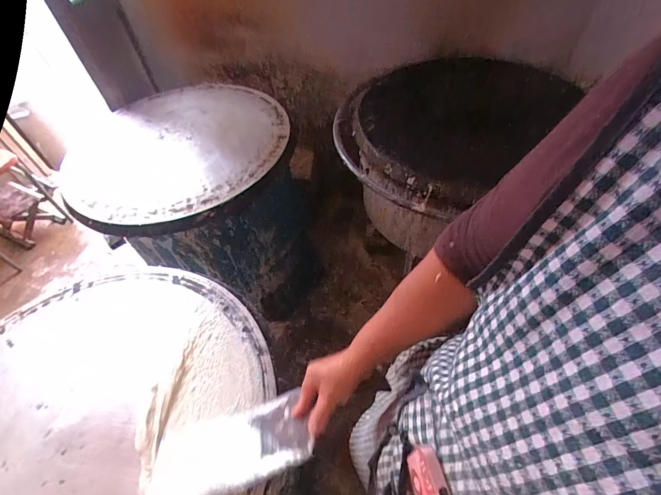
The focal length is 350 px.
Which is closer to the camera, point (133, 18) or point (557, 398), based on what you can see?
point (557, 398)

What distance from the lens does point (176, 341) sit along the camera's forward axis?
616 millimetres

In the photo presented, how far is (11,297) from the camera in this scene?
166.8 cm

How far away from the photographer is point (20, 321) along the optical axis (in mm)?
678

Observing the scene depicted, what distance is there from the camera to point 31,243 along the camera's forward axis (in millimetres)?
1839

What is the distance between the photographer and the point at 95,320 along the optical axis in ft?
2.173

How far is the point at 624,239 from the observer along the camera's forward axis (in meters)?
0.149

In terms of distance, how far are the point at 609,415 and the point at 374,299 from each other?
145.7 cm

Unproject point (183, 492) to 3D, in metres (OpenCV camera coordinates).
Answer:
(-0.194, 0.324, 0.457)

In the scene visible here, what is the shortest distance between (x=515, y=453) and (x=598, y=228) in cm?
11.9

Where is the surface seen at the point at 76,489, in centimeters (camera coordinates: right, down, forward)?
(-35.3, 33.6, 48.2)

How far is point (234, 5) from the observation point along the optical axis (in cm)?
110.3

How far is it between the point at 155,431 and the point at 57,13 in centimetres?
118.4

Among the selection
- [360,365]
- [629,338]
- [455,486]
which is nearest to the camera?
[629,338]

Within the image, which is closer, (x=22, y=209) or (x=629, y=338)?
(x=629, y=338)

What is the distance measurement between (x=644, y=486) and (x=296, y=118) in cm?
170.1

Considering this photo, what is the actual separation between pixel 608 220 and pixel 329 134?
1679mm

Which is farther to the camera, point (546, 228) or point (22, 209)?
point (22, 209)

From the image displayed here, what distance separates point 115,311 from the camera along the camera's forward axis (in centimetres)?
67.7

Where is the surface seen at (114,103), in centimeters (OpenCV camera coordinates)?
(-76.1, -50.7, 121.9)

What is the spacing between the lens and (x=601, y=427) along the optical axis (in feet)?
0.471

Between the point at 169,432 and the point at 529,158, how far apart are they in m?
0.578

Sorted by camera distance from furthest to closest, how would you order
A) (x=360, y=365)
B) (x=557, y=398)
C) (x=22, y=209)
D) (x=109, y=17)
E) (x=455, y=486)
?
(x=22, y=209)
(x=109, y=17)
(x=360, y=365)
(x=455, y=486)
(x=557, y=398)
